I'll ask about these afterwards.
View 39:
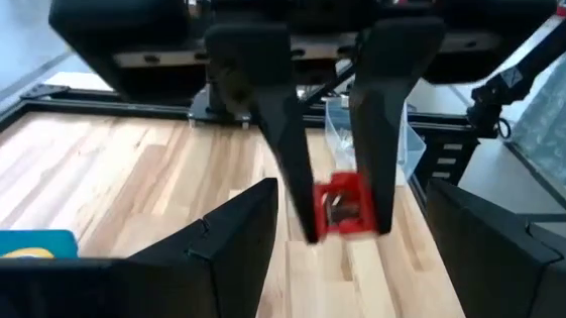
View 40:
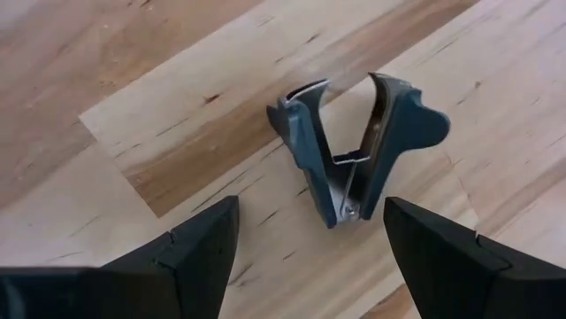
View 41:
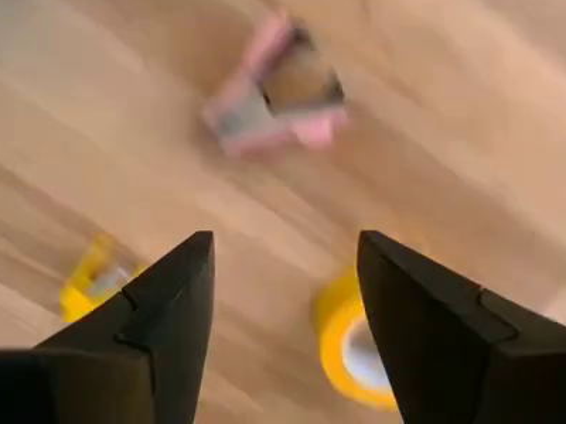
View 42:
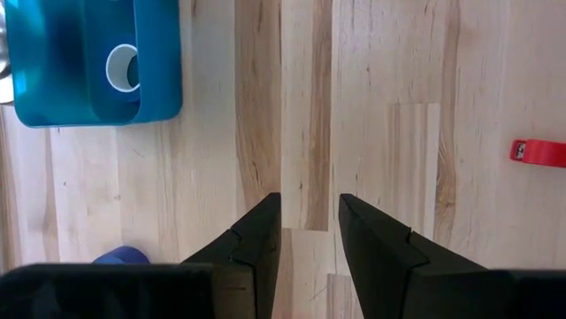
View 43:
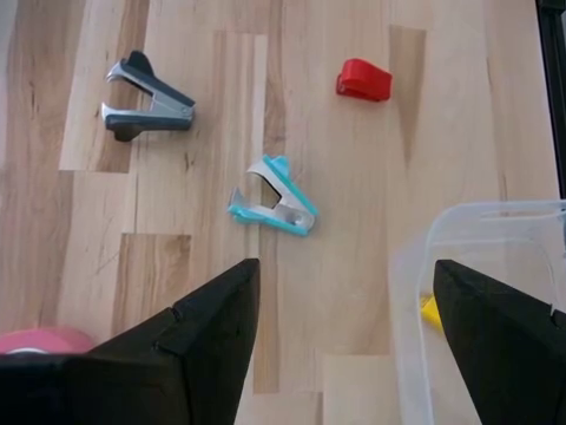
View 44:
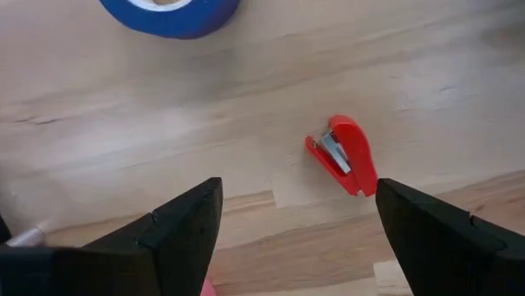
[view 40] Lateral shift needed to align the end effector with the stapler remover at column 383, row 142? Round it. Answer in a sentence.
The lateral move that lines the hand up with the stapler remover at column 383, row 142 is 2cm right.
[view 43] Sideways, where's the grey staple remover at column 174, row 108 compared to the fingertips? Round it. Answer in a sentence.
To line the gripper up with the grey staple remover at column 174, row 108, it needs to move 10cm left.
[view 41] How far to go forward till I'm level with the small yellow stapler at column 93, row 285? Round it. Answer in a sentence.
Along the gripper's pointing direction, the small yellow stapler at column 93, row 285 lies ahead of the fingertips by 9cm.
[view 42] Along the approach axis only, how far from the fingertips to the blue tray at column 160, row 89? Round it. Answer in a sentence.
Counting only the direction the gripper points, the blue tray at column 160, row 89 is ahead of the jaw tips by 15cm.
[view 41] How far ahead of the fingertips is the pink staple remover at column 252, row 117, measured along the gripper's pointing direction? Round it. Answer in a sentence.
Along the gripper's pointing direction, the pink staple remover at column 252, row 117 lies ahead of the fingertips by 10cm.
